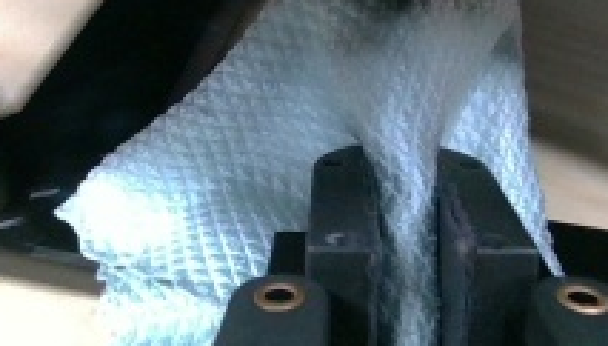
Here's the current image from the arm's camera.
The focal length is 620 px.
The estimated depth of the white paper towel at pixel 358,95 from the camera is 9.7 cm.
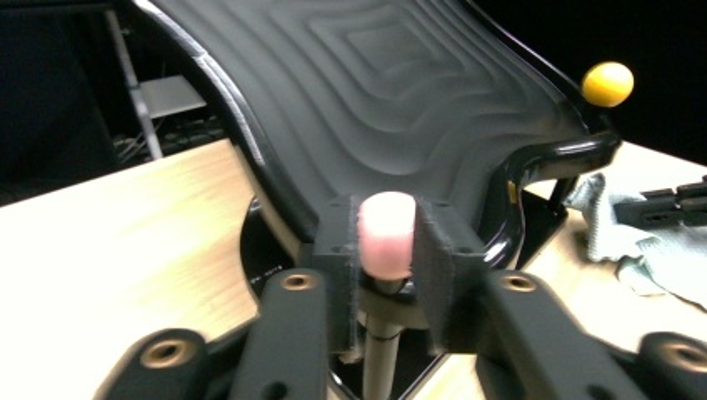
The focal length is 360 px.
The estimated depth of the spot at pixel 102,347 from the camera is 23.3 cm.
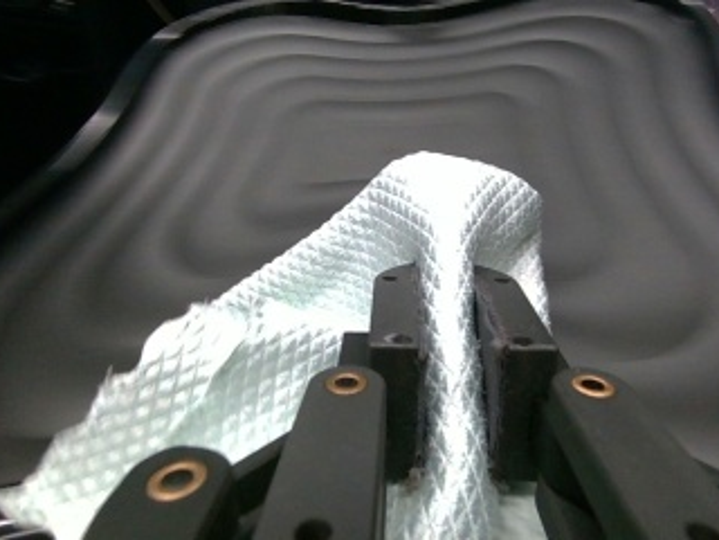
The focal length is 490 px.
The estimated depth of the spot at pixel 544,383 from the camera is 6.8 cm.
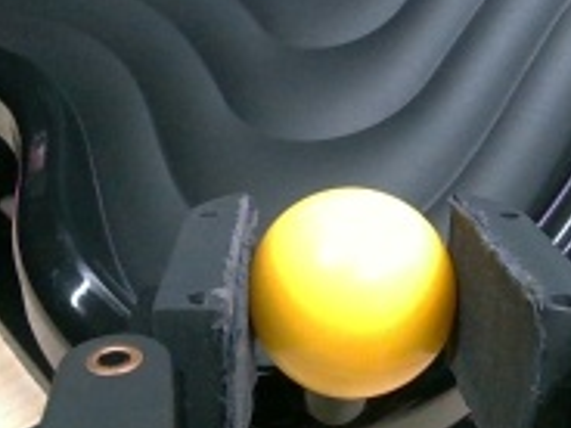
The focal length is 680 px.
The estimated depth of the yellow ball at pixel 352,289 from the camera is 8.8 cm.
